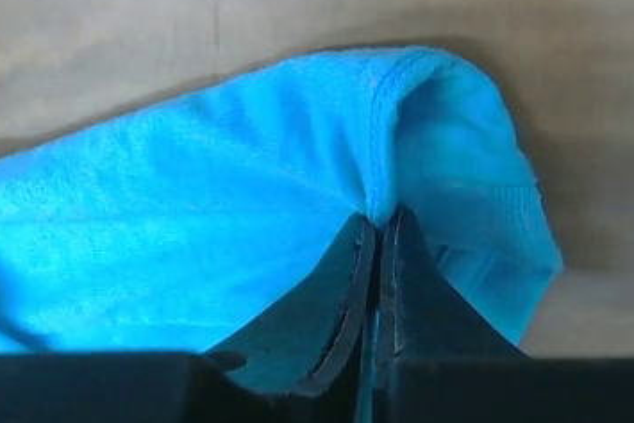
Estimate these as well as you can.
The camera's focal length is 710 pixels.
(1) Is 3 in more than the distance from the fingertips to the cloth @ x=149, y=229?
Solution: Yes
